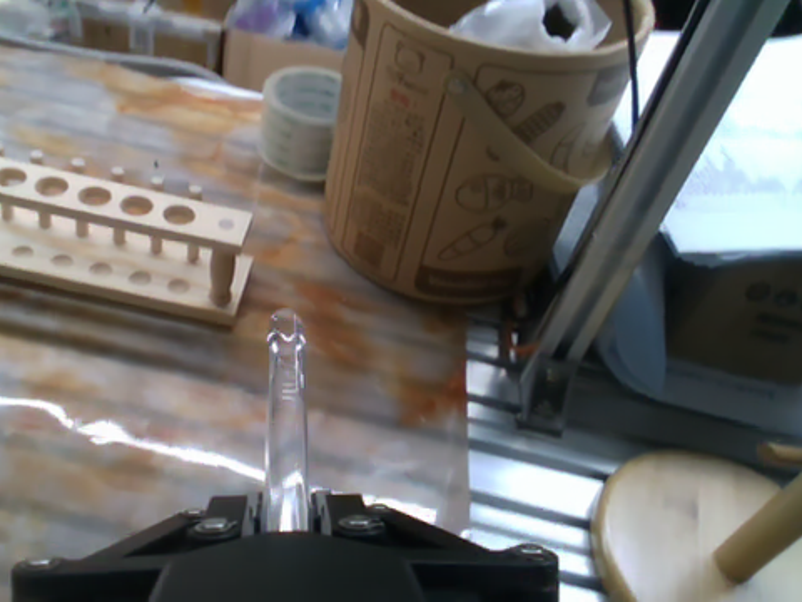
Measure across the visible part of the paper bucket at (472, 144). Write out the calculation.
True size ≈ 20.1 cm
Edges: (331, 151), (609, 151)
Size in pixels = 609 - 331 = 278 px
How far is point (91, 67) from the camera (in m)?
0.777
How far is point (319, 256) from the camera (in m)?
0.621
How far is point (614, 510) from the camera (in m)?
0.474
